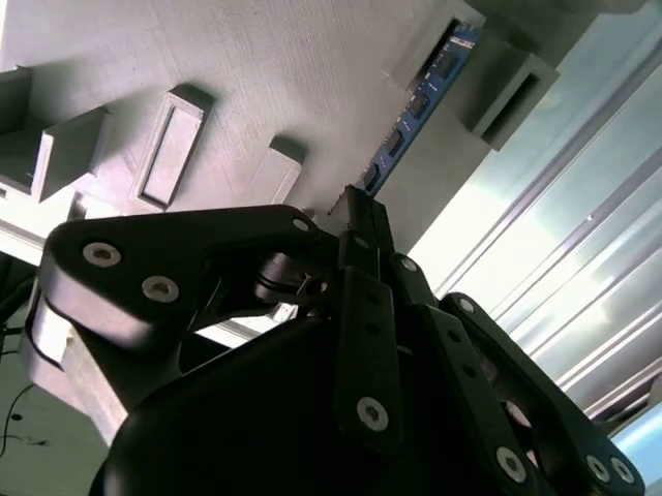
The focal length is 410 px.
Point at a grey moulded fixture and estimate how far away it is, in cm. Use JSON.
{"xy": [187, 105], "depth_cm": 17.0}
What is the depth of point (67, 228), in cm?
7.7
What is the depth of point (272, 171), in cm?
18.5
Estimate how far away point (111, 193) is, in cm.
20.5
